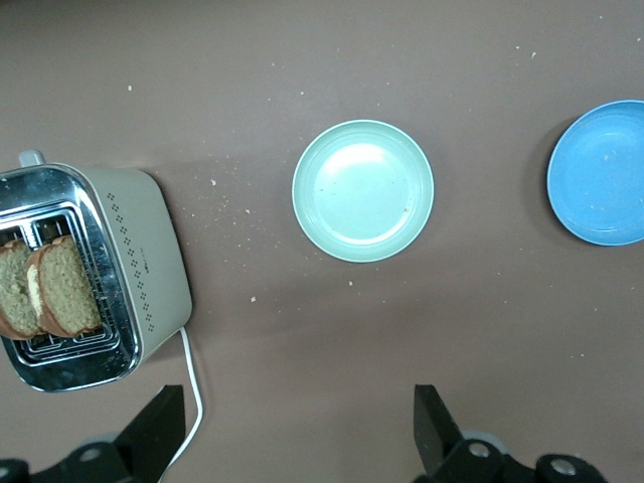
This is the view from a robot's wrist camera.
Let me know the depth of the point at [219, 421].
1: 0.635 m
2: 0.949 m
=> 1
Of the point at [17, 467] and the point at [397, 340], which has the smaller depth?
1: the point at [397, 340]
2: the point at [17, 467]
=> 2
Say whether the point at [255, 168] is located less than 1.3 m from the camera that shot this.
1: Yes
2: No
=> 1
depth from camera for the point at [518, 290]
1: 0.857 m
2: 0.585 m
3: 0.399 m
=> 2
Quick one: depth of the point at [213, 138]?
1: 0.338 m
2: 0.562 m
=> 2
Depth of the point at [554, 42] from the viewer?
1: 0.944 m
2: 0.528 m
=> 2
